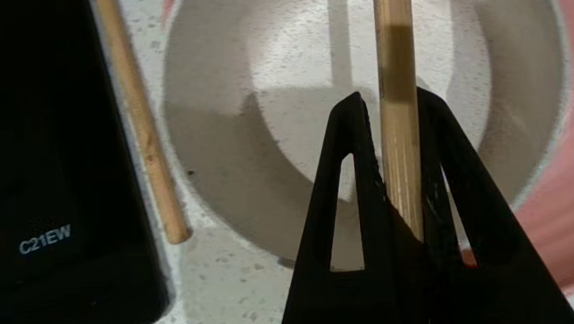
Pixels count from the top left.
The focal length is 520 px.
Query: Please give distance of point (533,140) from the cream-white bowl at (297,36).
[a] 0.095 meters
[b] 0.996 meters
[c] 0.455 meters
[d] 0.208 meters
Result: [a]
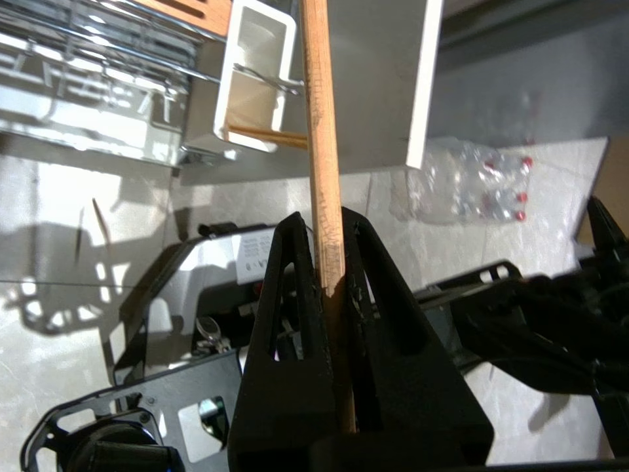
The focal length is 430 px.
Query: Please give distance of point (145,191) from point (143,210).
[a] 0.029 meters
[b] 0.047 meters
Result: [b]
